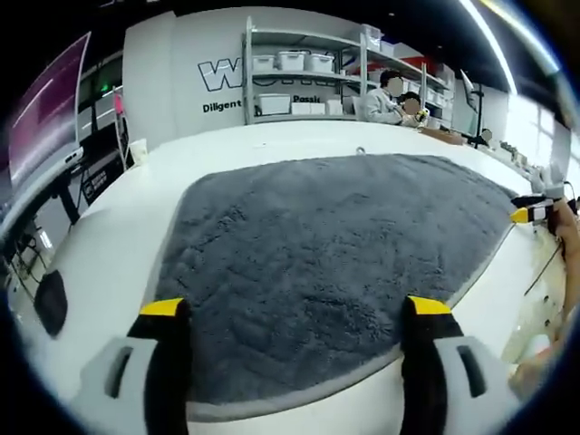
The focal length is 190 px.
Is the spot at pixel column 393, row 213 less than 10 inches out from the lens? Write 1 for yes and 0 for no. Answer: 1
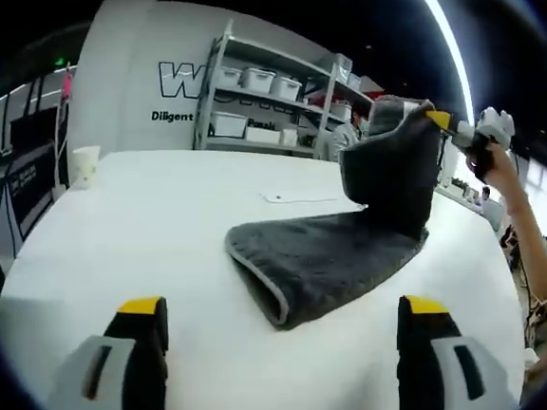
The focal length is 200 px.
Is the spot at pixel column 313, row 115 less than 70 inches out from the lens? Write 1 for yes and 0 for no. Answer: 0
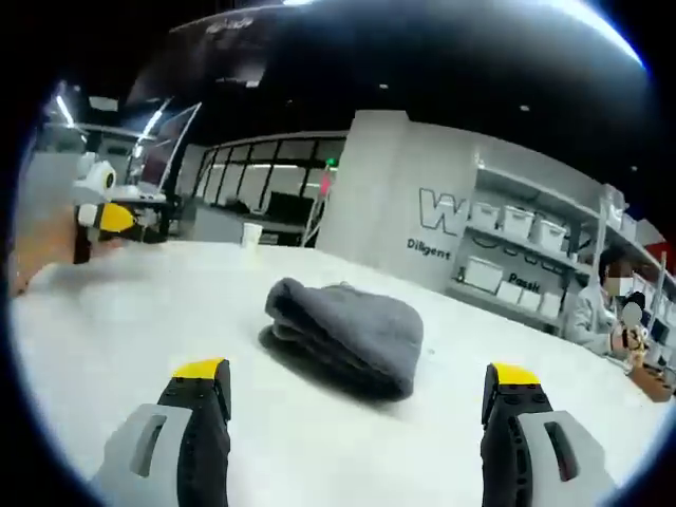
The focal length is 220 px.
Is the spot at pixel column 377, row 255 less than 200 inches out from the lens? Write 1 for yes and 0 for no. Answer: 1
